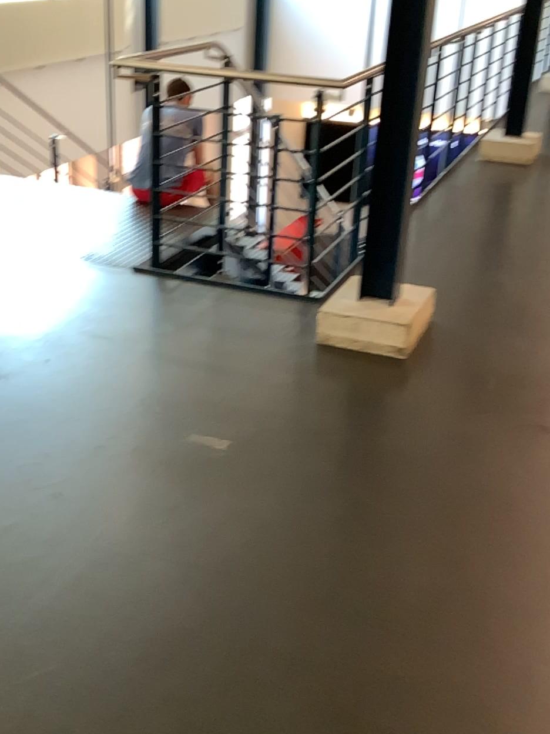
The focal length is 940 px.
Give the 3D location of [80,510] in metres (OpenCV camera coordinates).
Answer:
(-0.57, 0.42, 2.72)

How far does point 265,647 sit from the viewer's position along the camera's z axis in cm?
224

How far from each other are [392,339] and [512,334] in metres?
0.64

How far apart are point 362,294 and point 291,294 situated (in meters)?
0.49

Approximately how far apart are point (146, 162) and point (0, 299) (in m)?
0.99

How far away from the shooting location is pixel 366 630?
2316mm

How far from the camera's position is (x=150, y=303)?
4257 millimetres

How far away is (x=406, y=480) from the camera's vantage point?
118 inches

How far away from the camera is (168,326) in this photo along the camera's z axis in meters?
4.04

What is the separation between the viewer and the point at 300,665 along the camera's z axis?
219 centimetres

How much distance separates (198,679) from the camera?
2.13 meters

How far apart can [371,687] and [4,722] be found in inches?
31.7

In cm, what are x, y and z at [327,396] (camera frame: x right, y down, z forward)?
(19, 11, 351)

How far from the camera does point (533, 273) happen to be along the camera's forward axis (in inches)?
194

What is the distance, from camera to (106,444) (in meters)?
3.08

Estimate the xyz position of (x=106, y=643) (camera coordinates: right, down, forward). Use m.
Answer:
(-0.40, 0.66, 2.21)
